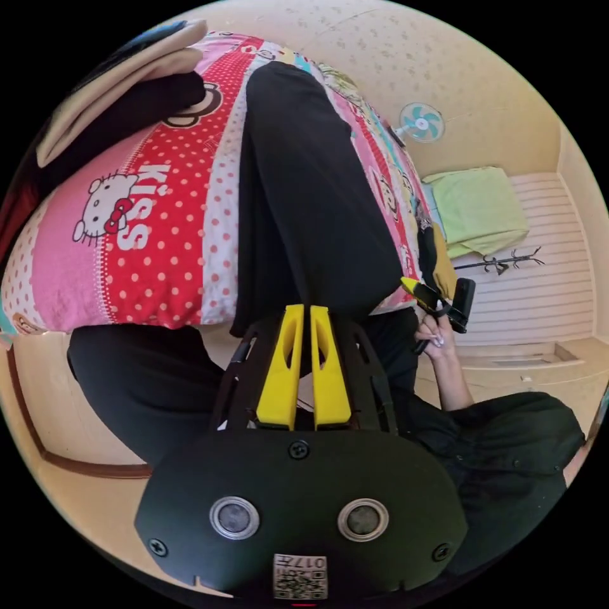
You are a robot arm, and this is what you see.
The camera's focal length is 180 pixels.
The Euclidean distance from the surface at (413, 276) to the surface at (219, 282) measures 0.554 m.
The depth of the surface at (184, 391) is 0.153 m.
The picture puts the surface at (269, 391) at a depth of 0.069 m.
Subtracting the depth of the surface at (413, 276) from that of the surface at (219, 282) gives -0.337 m.
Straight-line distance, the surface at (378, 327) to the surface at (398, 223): 0.348 m.
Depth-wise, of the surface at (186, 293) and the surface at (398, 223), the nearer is the surface at (186, 293).
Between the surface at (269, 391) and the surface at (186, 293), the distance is 0.145 m.
